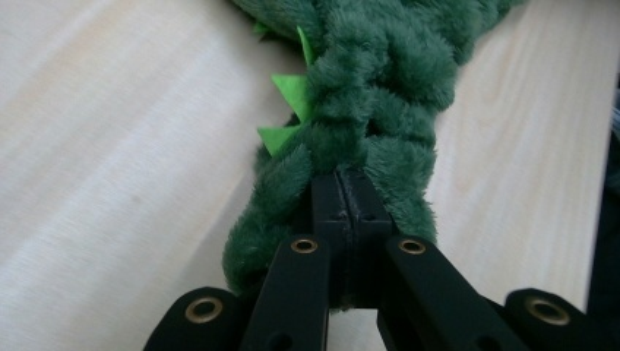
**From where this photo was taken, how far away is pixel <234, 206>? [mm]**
109 millimetres

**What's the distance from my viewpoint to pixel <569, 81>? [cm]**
17.4 centimetres

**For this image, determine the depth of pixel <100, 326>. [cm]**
9.0 centimetres

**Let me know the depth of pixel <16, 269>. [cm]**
8.9 centimetres

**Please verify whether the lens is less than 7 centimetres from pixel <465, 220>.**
no

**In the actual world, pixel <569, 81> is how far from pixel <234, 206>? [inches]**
7.5 inches

